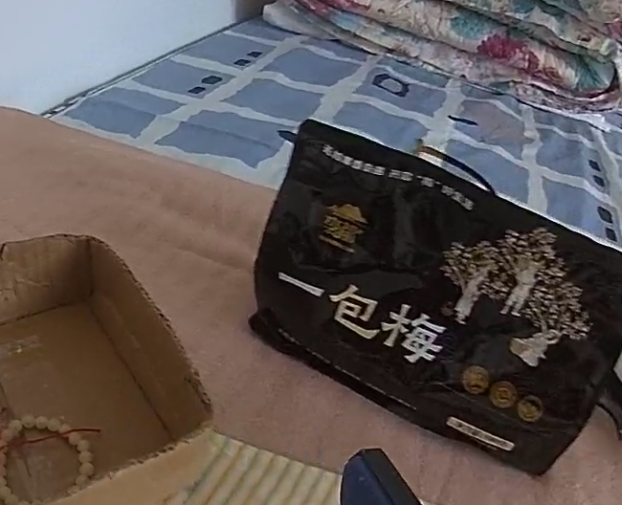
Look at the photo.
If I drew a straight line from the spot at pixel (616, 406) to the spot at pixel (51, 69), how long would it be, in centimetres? Around 71.5 centimetres.
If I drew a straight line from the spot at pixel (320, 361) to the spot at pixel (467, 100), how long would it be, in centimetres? Around 68.5 centimetres.
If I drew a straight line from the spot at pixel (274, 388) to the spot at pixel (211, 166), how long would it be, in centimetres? Around 29.2 centimetres.
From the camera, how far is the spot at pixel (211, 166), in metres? Roughly 0.594 metres.
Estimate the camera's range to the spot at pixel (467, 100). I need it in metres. Somewhere near 0.944 metres.
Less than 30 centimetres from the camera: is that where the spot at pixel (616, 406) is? no
